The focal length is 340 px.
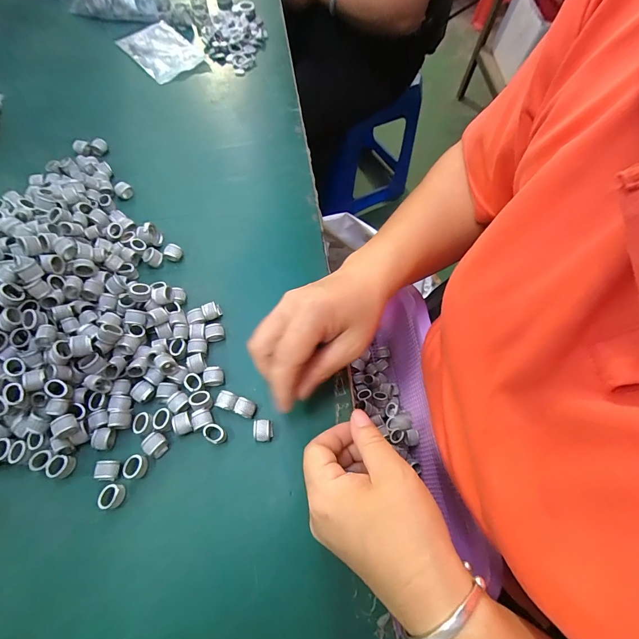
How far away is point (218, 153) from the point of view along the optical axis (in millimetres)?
409

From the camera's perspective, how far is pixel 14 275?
26.4 centimetres

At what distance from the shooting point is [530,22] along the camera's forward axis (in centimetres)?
118.0

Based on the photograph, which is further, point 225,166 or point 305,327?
point 225,166

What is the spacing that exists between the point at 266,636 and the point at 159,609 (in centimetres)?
7.3

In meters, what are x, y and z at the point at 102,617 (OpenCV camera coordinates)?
(-0.141, 0.194, 0.204)

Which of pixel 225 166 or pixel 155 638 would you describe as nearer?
pixel 155 638

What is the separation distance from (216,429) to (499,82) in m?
1.669

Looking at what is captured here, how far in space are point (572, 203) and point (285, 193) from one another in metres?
0.282

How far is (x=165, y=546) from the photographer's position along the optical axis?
0.740 feet

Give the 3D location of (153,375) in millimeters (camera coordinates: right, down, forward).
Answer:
(-138, 47, 273)

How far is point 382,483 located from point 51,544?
23.3 centimetres

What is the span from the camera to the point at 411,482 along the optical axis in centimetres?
18.9

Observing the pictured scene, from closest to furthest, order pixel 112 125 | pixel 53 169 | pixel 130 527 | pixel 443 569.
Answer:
pixel 443 569, pixel 130 527, pixel 53 169, pixel 112 125

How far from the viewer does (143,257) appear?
325 millimetres

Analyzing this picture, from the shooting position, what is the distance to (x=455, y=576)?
0.161 m

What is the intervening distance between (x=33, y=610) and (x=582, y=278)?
0.369 metres

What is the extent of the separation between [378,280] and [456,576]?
0.606 feet

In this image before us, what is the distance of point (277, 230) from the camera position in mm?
361

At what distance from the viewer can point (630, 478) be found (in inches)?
5.06

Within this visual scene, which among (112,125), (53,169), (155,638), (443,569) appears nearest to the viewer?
(443,569)

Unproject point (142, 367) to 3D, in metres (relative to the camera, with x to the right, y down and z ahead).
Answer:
(-0.146, 0.040, 0.271)

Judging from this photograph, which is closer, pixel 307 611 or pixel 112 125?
pixel 307 611
